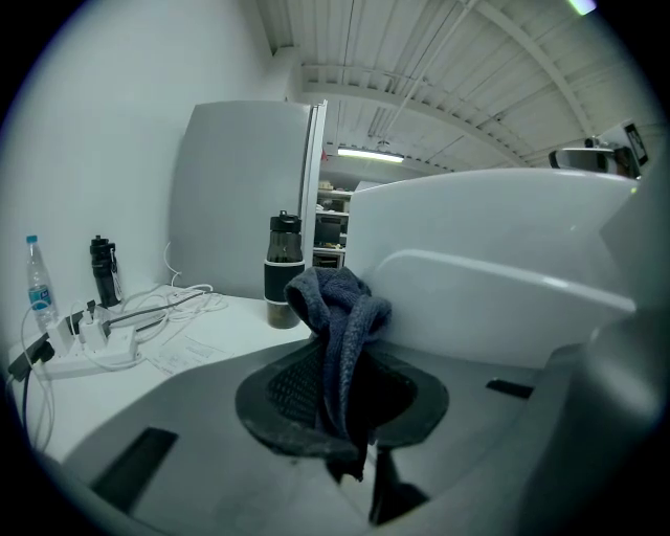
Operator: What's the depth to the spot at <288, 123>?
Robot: approx. 18 inches
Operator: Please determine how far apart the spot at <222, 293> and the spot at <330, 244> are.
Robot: approx. 97 inches
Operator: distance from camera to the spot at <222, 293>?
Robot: approx. 20 inches
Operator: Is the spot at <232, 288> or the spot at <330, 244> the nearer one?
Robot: the spot at <232, 288>
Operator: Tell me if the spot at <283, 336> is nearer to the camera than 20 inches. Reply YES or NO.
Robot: YES
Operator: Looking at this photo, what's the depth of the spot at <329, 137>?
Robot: approx. 104 inches
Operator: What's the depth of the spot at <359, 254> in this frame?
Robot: approx. 5 inches
